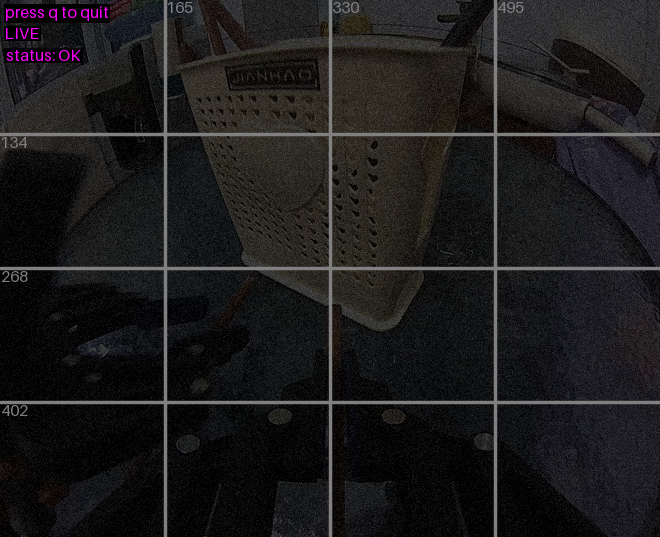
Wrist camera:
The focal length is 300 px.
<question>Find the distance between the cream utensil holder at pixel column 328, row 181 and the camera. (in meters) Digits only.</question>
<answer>0.125</answer>
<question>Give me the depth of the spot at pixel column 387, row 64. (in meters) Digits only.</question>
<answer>0.075</answer>
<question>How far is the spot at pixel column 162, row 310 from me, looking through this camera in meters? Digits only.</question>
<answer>0.158</answer>
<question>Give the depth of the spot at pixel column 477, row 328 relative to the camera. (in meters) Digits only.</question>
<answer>0.180</answer>
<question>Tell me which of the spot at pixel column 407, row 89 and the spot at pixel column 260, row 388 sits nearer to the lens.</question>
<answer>spot at pixel column 407, row 89</answer>
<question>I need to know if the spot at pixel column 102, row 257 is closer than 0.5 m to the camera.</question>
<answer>Yes.</answer>
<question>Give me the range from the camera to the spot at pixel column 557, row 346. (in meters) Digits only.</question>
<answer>0.161</answer>
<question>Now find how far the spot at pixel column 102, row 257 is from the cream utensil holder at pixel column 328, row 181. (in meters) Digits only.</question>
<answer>0.290</answer>
